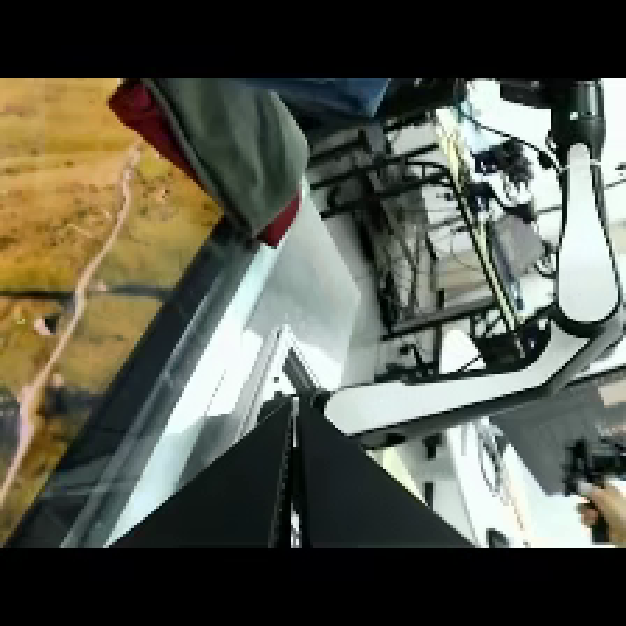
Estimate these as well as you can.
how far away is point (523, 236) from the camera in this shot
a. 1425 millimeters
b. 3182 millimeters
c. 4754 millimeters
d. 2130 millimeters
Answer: b.
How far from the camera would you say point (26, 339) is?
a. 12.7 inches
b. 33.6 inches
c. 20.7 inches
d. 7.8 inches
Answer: c.
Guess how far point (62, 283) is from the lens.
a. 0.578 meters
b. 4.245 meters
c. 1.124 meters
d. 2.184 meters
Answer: a.
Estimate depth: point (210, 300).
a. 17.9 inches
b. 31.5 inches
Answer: b.
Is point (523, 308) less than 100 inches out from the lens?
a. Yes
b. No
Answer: b.
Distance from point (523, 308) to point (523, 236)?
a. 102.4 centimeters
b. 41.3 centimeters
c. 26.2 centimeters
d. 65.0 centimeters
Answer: b.
